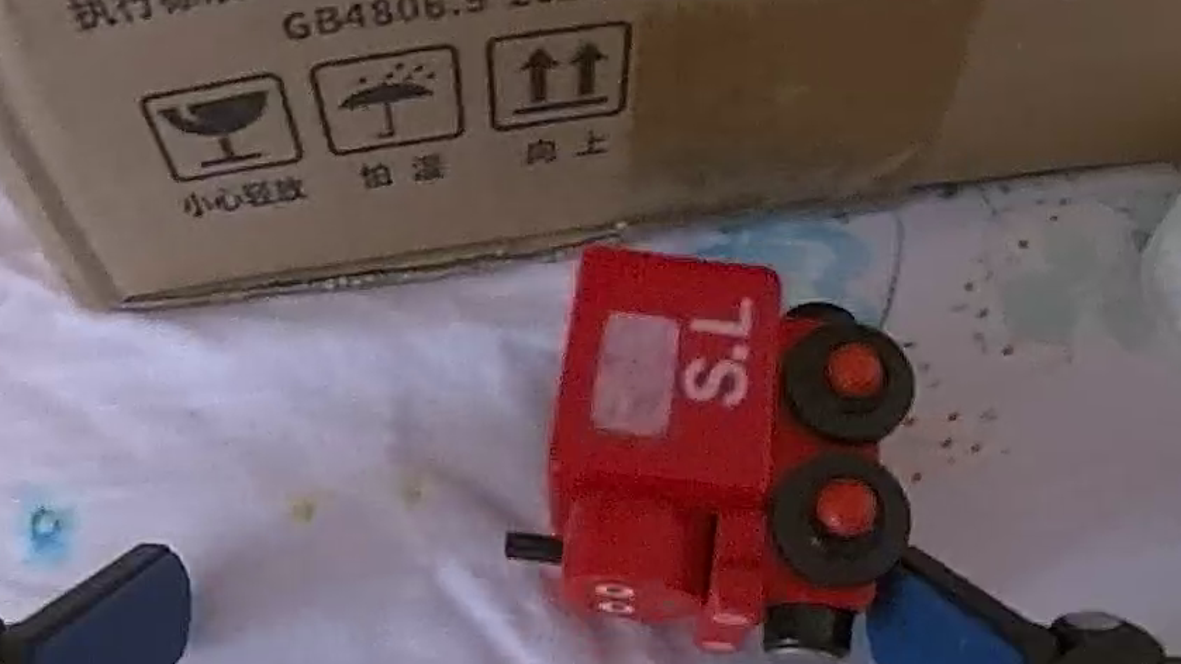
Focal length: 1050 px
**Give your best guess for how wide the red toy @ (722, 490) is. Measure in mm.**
Approximately 47 mm.

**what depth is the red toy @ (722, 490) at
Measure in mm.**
Approximately 127 mm.

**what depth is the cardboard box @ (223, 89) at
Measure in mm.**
Approximately 136 mm.

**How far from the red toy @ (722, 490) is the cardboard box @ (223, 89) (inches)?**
Approximately 3.3 in.

